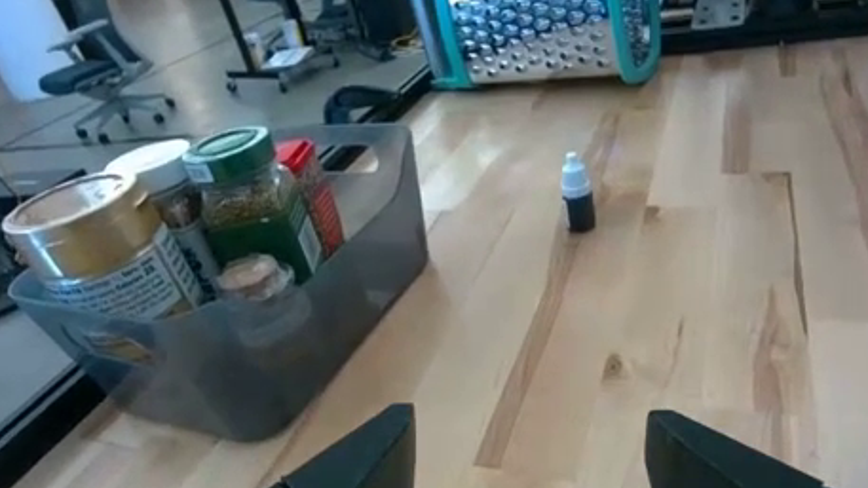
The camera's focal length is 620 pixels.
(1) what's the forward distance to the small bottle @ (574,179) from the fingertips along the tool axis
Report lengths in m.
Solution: 0.285 metres
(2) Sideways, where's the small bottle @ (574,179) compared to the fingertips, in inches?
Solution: 1.9 inches right
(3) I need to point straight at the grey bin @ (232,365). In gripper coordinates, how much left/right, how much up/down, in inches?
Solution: 4.5 inches left and 2.0 inches down
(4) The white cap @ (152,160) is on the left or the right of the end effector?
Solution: left
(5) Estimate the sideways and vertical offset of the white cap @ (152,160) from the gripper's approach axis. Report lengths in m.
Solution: 0.176 metres left and 0.028 metres up
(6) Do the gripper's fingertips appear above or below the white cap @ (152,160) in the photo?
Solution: below
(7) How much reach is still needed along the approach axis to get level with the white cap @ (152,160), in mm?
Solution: 224 millimetres
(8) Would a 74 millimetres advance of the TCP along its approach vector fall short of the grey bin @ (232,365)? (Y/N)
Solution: Y
